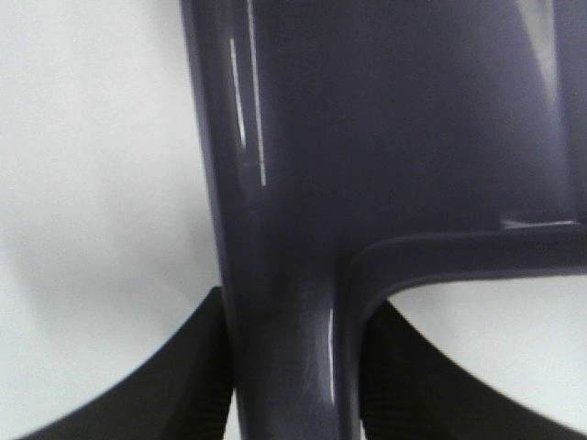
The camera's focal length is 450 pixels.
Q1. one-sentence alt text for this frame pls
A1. Close-up of a glossy dark purplish-grey object with smooth rounded edges against a pale, blurry background.

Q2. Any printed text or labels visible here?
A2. No, there's no printed text or label in view.

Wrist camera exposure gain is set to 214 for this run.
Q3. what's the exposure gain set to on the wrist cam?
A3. Set to 214

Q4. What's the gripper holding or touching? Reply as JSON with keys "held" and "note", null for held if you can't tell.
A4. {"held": null, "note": "can't tell; no contact can be made out clearly in this close-up"}

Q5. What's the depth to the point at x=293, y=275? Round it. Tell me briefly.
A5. The camera is 5 inches from the point at x=293, y=275.

